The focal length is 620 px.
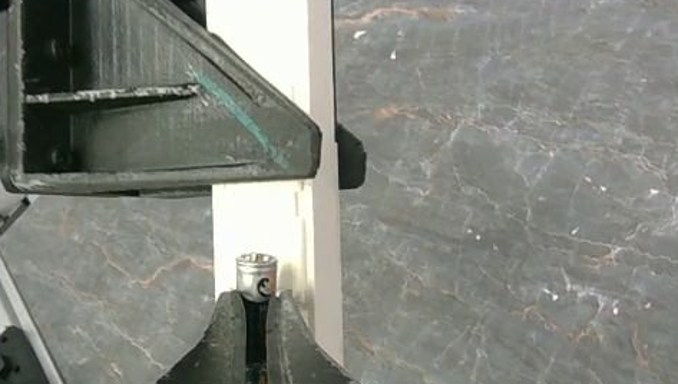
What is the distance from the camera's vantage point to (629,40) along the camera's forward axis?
0.440 metres

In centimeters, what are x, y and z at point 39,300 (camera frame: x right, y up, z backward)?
(-27.3, -9.8, -53.2)

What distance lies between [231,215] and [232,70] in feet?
0.121

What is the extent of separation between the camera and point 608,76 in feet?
1.419

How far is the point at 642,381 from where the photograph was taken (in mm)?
329

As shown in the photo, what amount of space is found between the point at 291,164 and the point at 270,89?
0.063ft

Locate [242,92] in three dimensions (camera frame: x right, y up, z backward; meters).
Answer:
(-0.024, 0.024, -0.152)

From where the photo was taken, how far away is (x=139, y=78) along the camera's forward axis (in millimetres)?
163

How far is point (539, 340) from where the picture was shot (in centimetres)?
35.7

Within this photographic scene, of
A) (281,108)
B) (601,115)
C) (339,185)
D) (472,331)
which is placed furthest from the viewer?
(601,115)

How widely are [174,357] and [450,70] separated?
0.981ft

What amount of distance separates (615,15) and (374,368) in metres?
0.292

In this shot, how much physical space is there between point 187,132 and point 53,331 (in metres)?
0.428

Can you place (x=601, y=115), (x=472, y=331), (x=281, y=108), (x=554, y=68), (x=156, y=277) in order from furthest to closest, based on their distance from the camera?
(x=156, y=277) > (x=554, y=68) > (x=601, y=115) > (x=472, y=331) > (x=281, y=108)

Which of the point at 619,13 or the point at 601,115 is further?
the point at 619,13

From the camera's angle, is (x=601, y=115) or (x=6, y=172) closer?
(x=6, y=172)

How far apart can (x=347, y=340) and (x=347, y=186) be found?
246mm

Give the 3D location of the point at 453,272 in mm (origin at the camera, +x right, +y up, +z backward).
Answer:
(71, -51, -398)

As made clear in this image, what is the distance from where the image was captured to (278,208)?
0.512 ft

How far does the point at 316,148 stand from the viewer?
14.7 centimetres

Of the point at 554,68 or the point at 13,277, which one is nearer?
the point at 554,68

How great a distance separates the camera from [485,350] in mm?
365

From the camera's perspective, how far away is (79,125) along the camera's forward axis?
168 millimetres
